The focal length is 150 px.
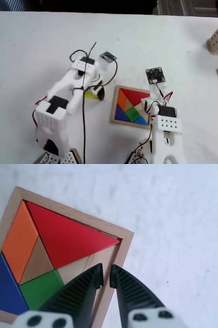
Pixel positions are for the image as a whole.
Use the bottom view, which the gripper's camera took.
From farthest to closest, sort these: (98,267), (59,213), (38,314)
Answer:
(59,213) > (98,267) > (38,314)

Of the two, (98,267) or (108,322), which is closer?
(98,267)

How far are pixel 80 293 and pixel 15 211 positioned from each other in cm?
11.1

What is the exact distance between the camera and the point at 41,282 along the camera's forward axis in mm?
153

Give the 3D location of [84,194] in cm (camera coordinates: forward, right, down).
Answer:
(16.3, -2.9, -5.4)

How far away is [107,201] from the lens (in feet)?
0.543

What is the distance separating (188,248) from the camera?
0.177 metres

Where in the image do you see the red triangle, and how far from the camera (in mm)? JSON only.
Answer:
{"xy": [68, 239], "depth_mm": 156}

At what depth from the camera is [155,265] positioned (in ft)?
0.564

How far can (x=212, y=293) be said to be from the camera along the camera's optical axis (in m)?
0.181

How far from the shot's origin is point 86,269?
0.162 meters

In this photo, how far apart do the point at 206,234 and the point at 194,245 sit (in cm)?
2.1

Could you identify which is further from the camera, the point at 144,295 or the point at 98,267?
the point at 98,267

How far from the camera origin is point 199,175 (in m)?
0.180

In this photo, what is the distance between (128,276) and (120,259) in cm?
5.0

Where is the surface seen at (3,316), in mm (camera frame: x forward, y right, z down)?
(148, -106, 68)

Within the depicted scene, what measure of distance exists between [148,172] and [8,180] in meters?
0.147

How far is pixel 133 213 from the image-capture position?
0.169m
